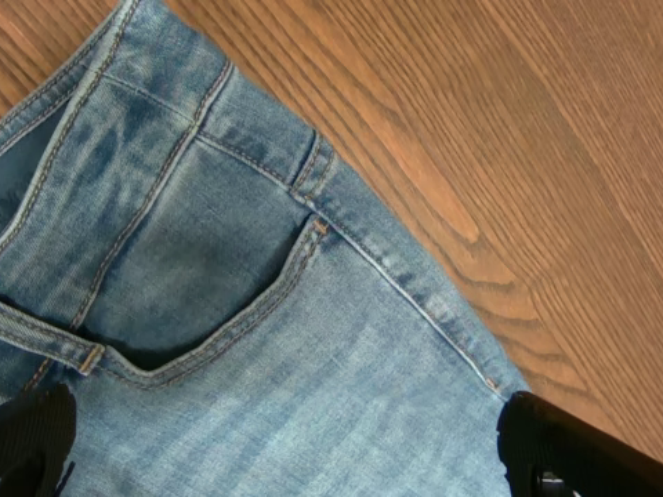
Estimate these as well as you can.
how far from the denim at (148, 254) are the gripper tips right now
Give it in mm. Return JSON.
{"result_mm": 127}
